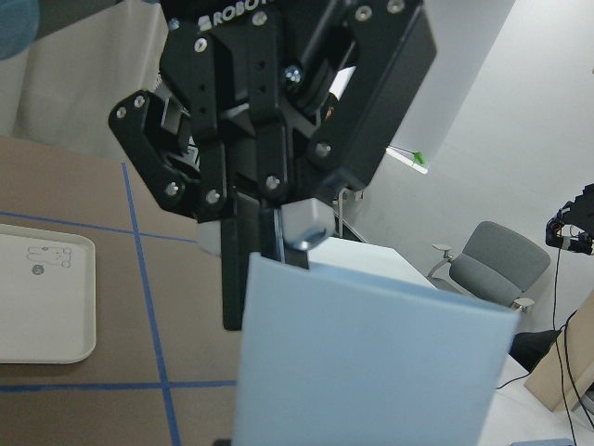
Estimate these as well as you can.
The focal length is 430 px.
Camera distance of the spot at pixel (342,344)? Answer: Estimated at 11.1 cm.
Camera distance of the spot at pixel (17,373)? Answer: Estimated at 48.9 cm.
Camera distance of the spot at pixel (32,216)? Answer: Estimated at 79.0 cm.
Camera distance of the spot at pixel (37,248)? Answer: Estimated at 70.6 cm.
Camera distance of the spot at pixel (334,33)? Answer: Estimated at 15.0 cm.
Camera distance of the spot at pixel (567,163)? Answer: Estimated at 242.8 cm.
